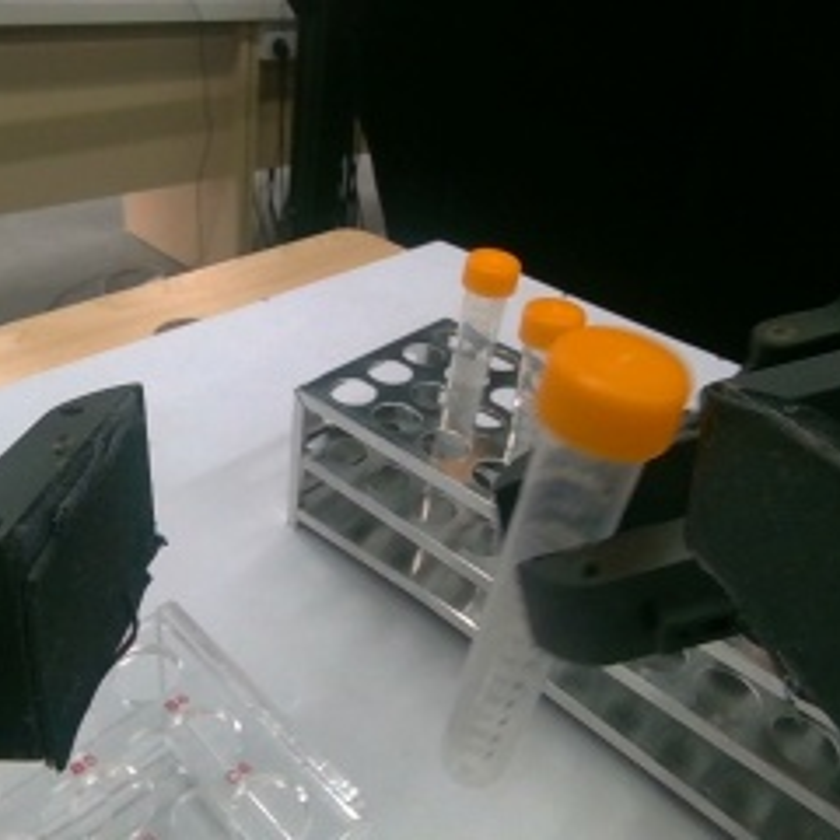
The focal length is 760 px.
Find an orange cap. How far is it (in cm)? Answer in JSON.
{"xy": [614, 386], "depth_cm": 10.4}
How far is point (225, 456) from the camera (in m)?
0.381
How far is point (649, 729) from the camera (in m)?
0.250
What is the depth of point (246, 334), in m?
0.489
